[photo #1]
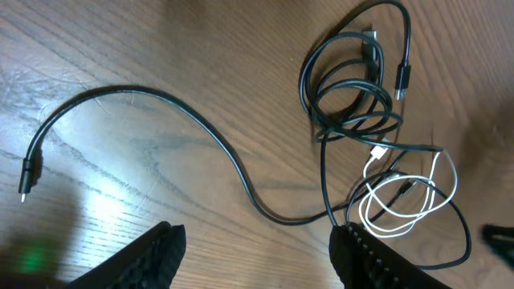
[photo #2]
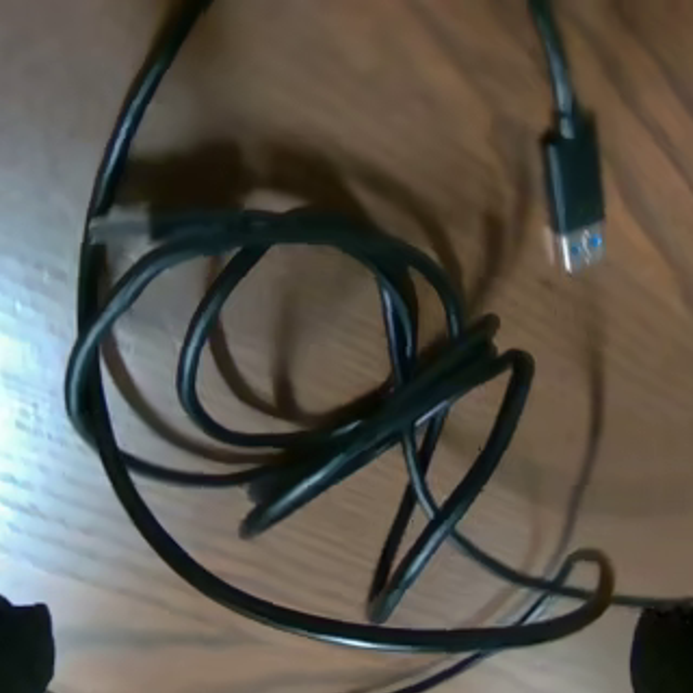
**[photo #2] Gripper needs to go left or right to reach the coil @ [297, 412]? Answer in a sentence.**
With the gripper as reference, the coil @ [297, 412] sits to the left.

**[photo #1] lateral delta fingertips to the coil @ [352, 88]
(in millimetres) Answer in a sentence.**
The lateral move that lines the hand up with the coil @ [352, 88] is 103 mm right.

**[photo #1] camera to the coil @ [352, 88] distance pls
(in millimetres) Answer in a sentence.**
The estimated depth of the coil @ [352, 88] from the camera is 285 mm.

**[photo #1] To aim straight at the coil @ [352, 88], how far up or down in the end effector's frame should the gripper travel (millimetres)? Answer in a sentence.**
In the wrist camera image, the vertical offset of the coil @ [352, 88] from the gripper's pointing line is 2 mm up.

